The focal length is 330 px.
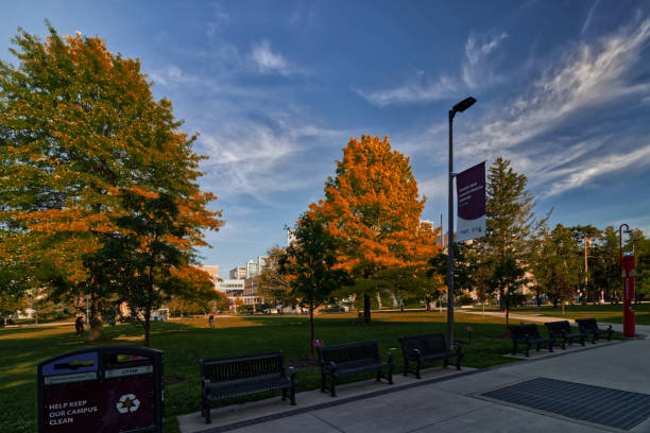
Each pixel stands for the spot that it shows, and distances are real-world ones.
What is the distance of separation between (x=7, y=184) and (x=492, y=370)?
67.2 feet

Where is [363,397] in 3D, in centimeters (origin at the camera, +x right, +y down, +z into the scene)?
(82, 385, 711)

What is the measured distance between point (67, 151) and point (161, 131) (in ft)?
15.6

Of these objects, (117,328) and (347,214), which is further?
(117,328)

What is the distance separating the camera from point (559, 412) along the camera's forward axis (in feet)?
20.0

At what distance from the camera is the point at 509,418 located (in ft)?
19.0

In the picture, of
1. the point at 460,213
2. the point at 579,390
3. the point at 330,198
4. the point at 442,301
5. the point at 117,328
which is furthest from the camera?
the point at 442,301

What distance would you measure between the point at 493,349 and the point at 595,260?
236 feet

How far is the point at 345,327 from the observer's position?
79.7 feet

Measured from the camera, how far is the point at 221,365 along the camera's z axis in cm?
668

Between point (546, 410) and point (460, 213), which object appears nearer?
point (546, 410)

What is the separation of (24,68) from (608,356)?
2854 cm

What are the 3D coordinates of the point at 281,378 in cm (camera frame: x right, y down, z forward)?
(-90, 337, 697)

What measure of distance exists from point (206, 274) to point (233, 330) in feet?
27.9

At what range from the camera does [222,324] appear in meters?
34.1

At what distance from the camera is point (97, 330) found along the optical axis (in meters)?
19.3

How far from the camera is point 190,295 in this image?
60.6ft

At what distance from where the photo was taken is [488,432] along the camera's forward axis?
17.2ft

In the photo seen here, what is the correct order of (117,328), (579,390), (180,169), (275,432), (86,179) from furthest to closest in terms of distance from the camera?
(117,328)
(180,169)
(86,179)
(579,390)
(275,432)

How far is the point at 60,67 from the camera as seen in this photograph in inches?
687

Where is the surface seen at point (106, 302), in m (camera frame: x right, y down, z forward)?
(-6.53, 2.59, 10.02)

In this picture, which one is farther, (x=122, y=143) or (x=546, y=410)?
(x=122, y=143)

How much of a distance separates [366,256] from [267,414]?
1595 centimetres
